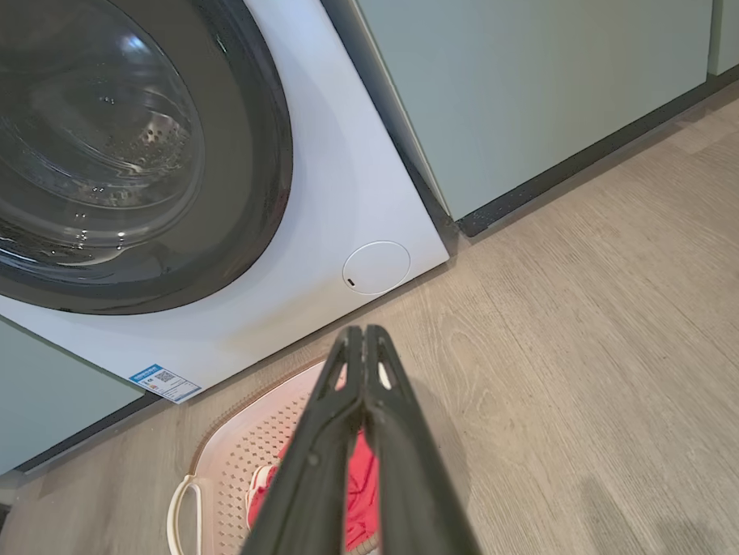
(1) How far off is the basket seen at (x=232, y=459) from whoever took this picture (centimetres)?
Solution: approximately 54.2 cm
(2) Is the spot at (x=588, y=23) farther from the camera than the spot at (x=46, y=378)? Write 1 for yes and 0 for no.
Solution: 0
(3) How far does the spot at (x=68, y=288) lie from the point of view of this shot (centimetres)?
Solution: approximately 52.6 cm
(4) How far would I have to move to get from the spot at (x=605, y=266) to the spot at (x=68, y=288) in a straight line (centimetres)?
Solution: approximately 74.8 cm
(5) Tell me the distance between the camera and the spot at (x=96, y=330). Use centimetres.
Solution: approximately 61.1 cm
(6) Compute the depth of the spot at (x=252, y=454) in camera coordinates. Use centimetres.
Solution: approximately 56.0 cm
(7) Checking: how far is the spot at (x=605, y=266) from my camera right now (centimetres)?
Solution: approximately 57.0 cm
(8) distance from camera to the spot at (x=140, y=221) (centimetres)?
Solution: approximately 51.9 cm
